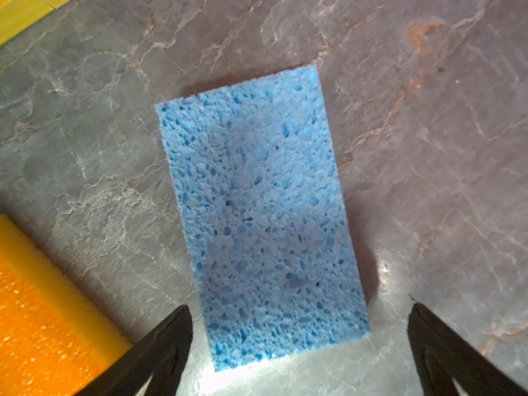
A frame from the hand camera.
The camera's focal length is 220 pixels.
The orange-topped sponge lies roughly 114 mm from the fingertips.
